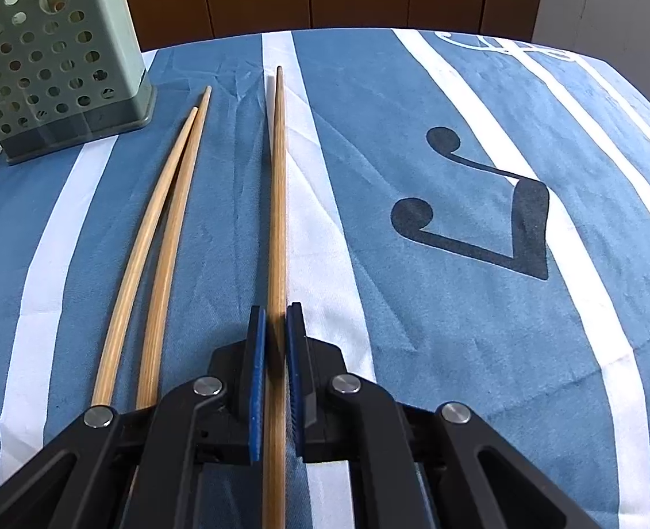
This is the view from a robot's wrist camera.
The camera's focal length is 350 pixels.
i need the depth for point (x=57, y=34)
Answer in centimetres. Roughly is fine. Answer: 13 cm
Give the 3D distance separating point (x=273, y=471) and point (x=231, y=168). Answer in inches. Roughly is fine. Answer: 6 in
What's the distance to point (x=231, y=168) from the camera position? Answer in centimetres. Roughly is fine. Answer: 18 cm
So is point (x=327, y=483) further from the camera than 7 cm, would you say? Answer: yes
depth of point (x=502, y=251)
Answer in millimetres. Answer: 156 mm
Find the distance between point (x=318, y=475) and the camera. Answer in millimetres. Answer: 105 mm
